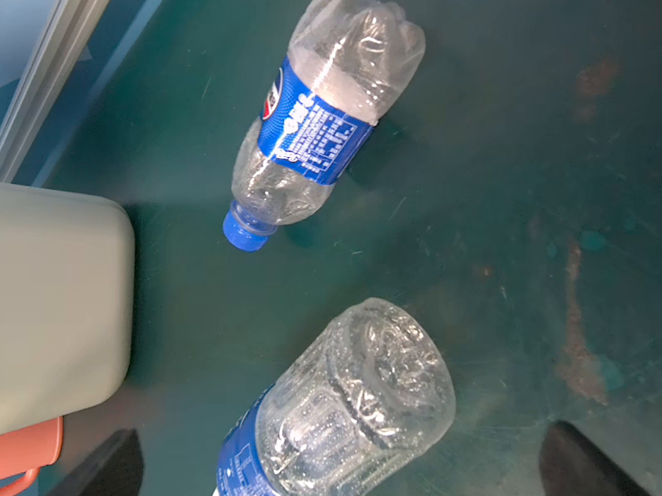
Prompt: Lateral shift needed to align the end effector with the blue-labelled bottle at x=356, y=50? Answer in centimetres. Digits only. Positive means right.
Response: 1.5

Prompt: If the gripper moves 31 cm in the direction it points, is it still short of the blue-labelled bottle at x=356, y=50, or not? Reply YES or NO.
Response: NO

